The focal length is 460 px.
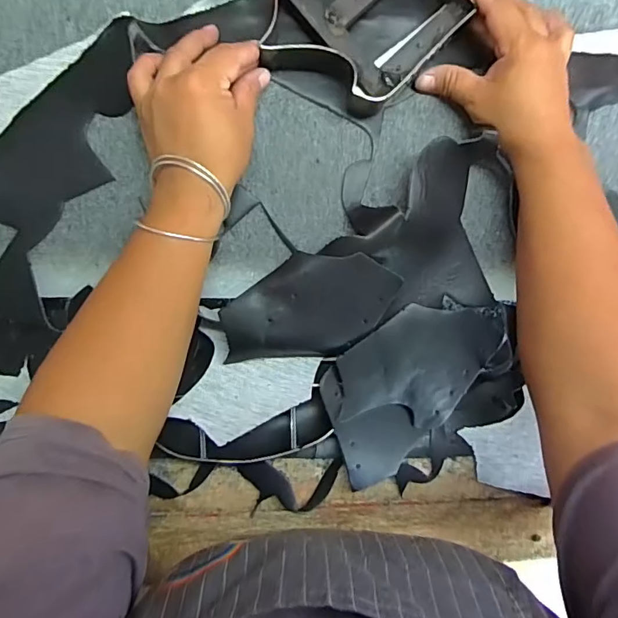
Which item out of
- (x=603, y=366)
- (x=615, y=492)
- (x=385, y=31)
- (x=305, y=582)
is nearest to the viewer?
(x=305, y=582)

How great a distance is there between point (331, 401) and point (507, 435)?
17.3cm

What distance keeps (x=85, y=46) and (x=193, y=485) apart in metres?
0.367

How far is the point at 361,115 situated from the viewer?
0.391 meters

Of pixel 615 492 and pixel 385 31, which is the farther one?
pixel 385 31

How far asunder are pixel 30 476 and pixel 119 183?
0.229m

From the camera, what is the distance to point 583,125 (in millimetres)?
405

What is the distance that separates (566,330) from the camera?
1.054 ft

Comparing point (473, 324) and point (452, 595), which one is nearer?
point (452, 595)

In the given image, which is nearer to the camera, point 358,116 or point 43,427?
point 43,427

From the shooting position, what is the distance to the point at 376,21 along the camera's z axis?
0.386 metres

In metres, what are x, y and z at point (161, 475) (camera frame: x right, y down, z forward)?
(-0.128, 0.145, 0.404)

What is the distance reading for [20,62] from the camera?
0.365 meters

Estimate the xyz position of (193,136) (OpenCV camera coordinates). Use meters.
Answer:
(-0.081, -0.120, 0.322)

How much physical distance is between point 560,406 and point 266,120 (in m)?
0.314

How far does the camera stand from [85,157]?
1.221 feet

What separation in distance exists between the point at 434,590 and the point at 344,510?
174mm

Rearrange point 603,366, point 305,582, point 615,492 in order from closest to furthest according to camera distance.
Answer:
point 305,582 → point 615,492 → point 603,366

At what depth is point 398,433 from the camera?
413 mm

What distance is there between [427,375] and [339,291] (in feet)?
0.373

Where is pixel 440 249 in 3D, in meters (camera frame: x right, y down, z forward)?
(0.113, -0.051, 0.399)

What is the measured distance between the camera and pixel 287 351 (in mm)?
395

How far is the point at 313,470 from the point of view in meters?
0.418
